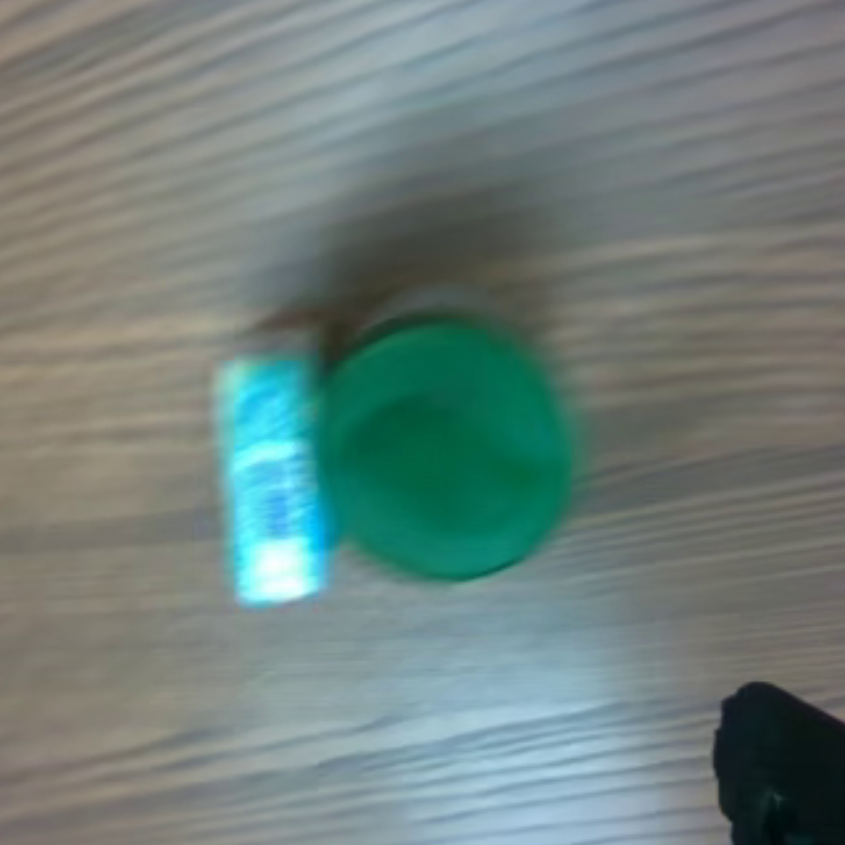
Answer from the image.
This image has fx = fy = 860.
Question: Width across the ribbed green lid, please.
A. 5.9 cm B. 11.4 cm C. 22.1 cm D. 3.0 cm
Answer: A. 5.9 cm

